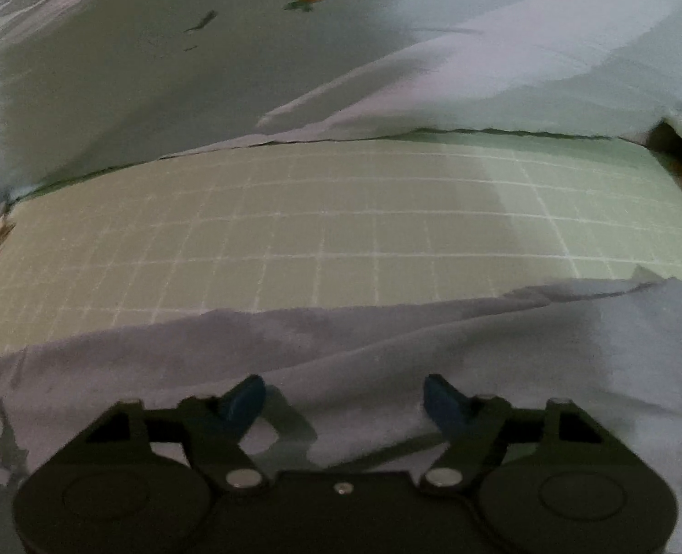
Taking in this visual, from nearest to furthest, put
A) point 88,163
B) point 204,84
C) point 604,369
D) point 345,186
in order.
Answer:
point 604,369
point 345,186
point 204,84
point 88,163

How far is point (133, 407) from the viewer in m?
0.077

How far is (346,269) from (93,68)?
1.189 feet

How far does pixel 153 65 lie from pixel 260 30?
0.120 metres

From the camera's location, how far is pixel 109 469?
4.8 centimetres

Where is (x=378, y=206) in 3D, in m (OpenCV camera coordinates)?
(0.025, -0.048, 0.231)

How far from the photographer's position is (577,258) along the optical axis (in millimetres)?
191

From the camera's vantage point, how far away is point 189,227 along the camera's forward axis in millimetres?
233

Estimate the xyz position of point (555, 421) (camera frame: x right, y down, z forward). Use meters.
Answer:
(0.054, 0.036, 0.069)

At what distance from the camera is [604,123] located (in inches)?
11.54

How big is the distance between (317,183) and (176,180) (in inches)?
5.39

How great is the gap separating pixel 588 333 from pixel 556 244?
7.8cm

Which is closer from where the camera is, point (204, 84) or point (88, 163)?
point (204, 84)

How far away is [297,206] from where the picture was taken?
0.237 metres

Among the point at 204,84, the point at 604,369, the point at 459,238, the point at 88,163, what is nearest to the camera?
the point at 604,369

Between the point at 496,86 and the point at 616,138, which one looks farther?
the point at 616,138

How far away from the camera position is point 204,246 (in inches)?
8.56

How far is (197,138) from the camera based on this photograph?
34.1cm

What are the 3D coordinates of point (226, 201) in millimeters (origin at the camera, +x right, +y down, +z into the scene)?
(-88, -59, 249)

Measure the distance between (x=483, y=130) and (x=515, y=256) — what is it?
188 millimetres

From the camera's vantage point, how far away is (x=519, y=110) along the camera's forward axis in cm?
29.6

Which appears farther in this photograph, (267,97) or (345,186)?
(267,97)

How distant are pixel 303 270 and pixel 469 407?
0.127 m
